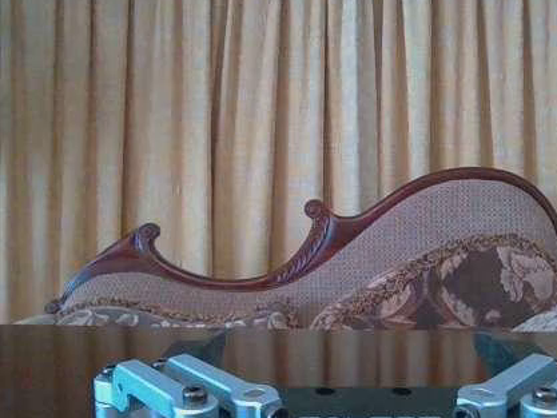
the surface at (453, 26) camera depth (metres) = 2.2
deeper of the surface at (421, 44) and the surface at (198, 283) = surface at (421, 44)
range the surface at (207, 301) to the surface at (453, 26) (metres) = 1.5
